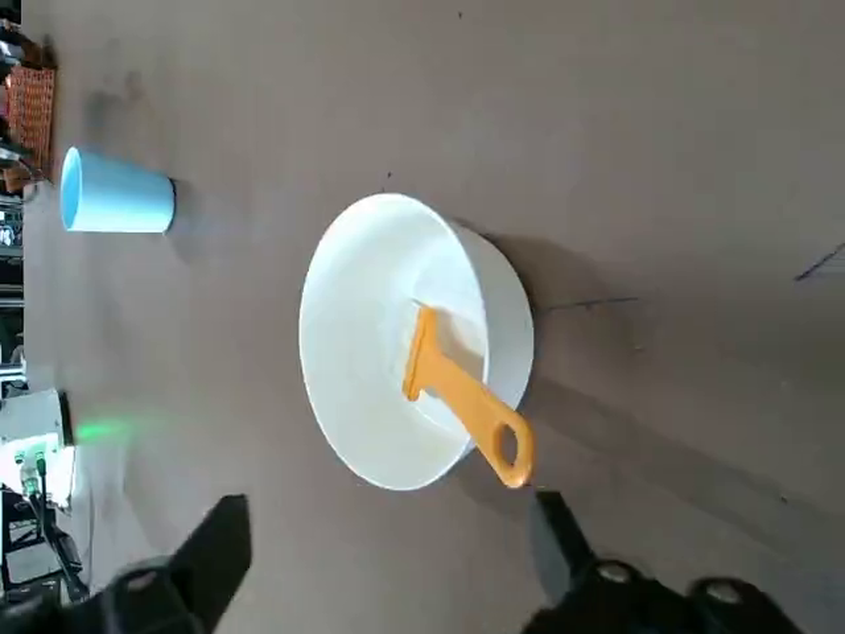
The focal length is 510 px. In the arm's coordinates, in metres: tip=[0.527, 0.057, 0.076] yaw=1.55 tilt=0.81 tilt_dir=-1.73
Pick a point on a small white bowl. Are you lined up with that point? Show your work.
Small white bowl: at (358, 317)
Going straight down, the gripper lands at: (538, 450)
Offset right in the picture ≈ -0.088 m
Offset up in the picture ≈ 0.054 m
Picture right, in the arm's axes = (cos(yaw), sin(yaw)) = (cos(1.55), sin(1.55)) = (0.021, 1.000)
Picture up, in the arm's axes = (-sin(yaw), cos(yaw)) = (-1.000, 0.021)
Move = offset right · picture right + offset up · picture up = -0.088 · (0.021, 1.000) + 0.054 · (-1.000, 0.021) = (-0.056, -0.087) m
Goal = tip + move = (0.527, 0.057) + (-0.056, -0.087) = (0.471, -0.030) m
Length of the move = √((-0.056)² + (-0.087)²) = 0.103 m
Lined up (within 0.02 m)? 0.103 ≥ 0.02, so no
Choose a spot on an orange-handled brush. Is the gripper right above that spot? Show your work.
Orange-handled brush: at (458, 392)
Going straight down, the gripper lands at: (538, 450)
Offset right in the picture ≈ -0.003 m
Offset up in the picture ≈ 0.028 m
Picture right, in the arm's axes = (cos(yaw), sin(yaw)) = (cos(1.55), sin(1.55)) = (0.021, 1.000)
Picture up, in the arm's axes = (-sin(yaw), cos(yaw)) = (-1.000, 0.021)
Move = offset right · picture right + offset up · picture up = -0.003 · (0.021, 1.000) + 0.028 · (-1.000, 0.021) = (-0.028, -0.002) m
Goal = tip + move = (0.527, 0.057) + (-0.028, -0.002) = (0.499, 0.055) m
Length of the move = √((-0.028)² + (-0.002)²) = 0.028 m
Lined up (within 0.02 m)? 0.028 ≥ 0.02, so no
